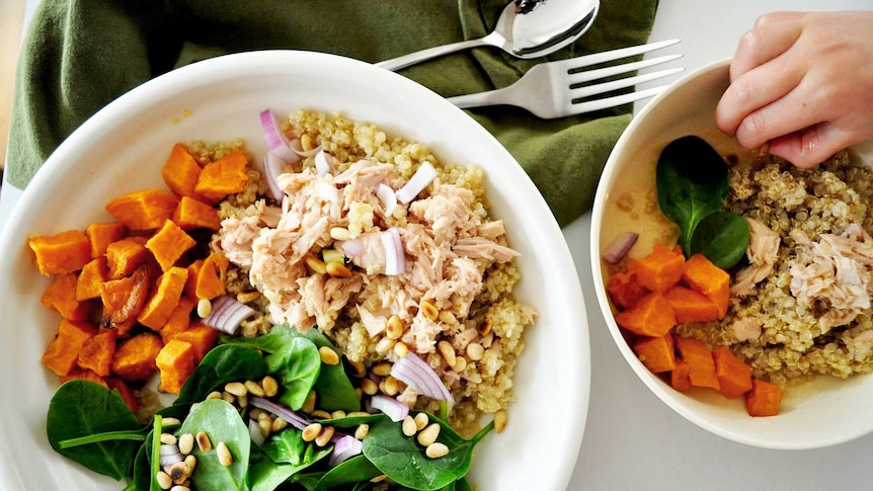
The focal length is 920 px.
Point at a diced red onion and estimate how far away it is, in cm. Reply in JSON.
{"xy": [420, 378], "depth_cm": 39.4}
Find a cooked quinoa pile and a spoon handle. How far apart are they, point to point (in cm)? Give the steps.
Cooked quinoa pile: pixel (369, 299), depth ≈ 39.8 cm
Spoon handle: pixel (432, 53), depth ≈ 45.3 cm
Offset in the image plane ≈ 12.1 cm
Depth offset = 45.3 − 39.8 = 5.5 cm
Distance = √(offset in the image plane² + depth offset²) = √(12.1² + 5.5²) = 13.3 cm
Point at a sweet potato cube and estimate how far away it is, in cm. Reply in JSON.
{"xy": [144, 209], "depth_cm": 40.5}
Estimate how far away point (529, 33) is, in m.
0.46
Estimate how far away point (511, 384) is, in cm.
41.0
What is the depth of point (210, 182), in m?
0.41
